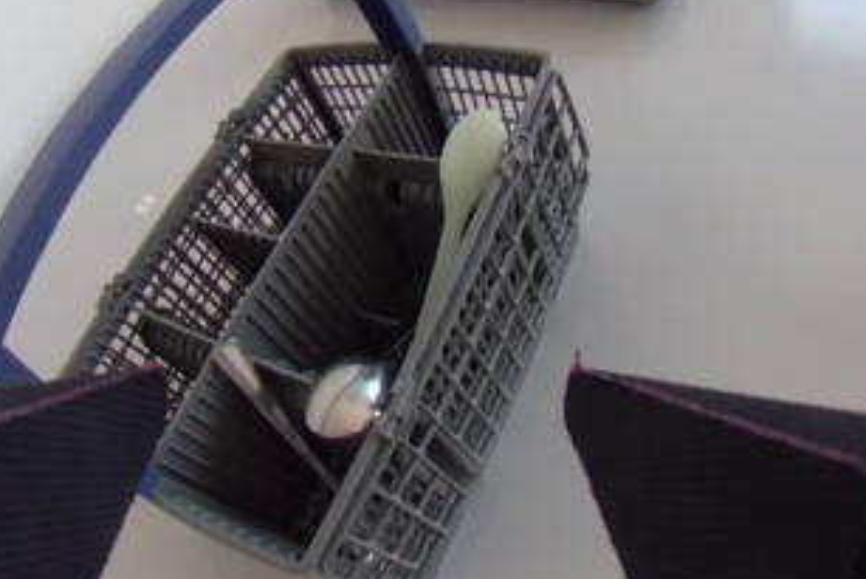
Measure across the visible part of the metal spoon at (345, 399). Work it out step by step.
True size ≈ 2.6 cm
Edges: (345, 362), (345, 439)
Size in pixels = 439 − 362 = 77 px
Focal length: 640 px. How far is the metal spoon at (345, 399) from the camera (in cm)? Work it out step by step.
Distance = focal length × true size ÷ size in pixels = 640 × 2.6 ÷ 77 = 21.6 cm
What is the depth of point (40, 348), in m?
0.451
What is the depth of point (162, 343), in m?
0.271
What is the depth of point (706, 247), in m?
0.299
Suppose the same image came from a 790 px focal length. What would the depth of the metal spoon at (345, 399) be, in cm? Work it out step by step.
Distance = focal length × true size ÷ size in pixels = 790 × 2.6 ÷ 77 = 26.7 cm
